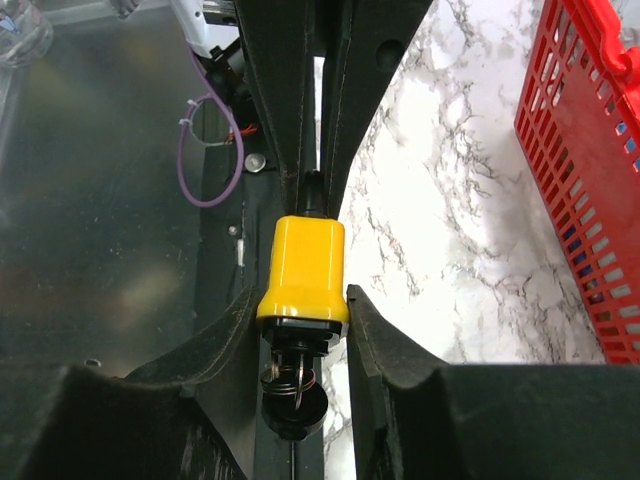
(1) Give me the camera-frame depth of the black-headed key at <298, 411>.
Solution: 12.4 cm
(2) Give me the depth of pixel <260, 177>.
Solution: 54.3 cm
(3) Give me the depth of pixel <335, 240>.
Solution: 12.6 cm
